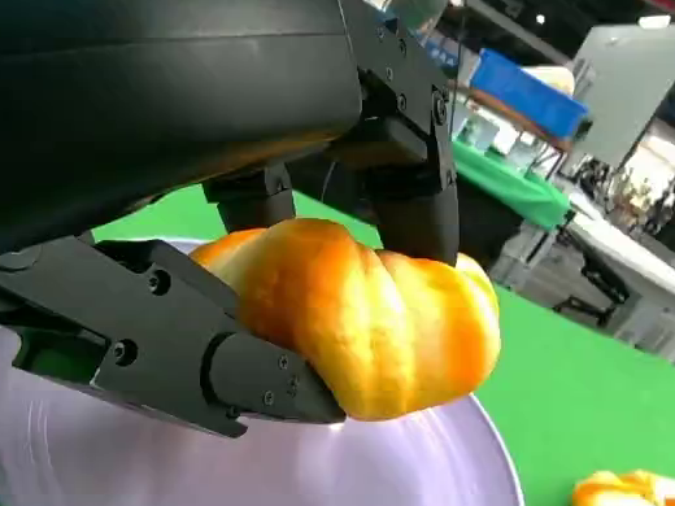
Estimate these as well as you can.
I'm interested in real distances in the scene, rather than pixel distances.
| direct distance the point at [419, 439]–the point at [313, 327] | 13.0 centimeters |
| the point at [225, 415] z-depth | 9.8 centimeters |
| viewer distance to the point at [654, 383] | 49.0 centimeters |
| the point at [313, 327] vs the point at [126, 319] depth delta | 3.6 centimeters |
